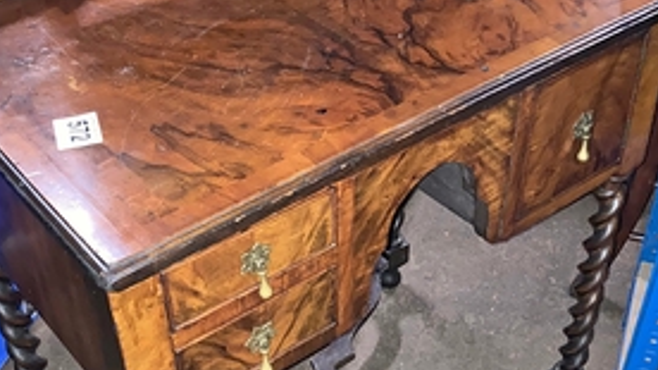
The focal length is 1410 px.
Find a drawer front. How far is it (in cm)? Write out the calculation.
Location: (573, 130)
Edge pixels: (511, 227), (637, 39)
Size in pixels = √((637 − 511)² + (227 − 39)²) = 226 px
True size ≈ 29.6 cm
Distance = focal length × true size ÷ size in pixels = 1410 × 29.6 ÷ 226 = 184.7 cm
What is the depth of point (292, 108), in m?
1.642
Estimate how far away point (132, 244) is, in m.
1.489
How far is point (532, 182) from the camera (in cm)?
186.3
